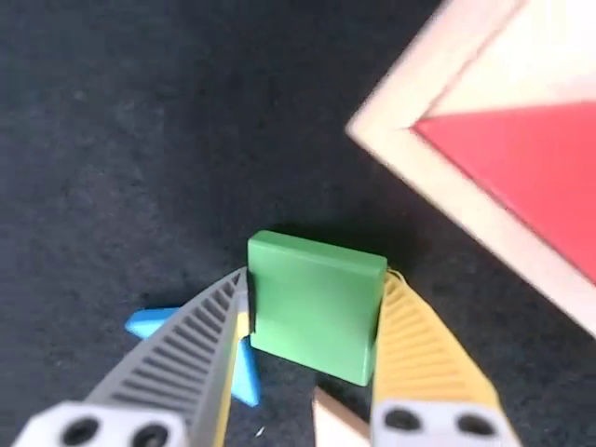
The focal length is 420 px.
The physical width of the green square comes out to 3 centimetres.
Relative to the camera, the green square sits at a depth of 11 centimetres.
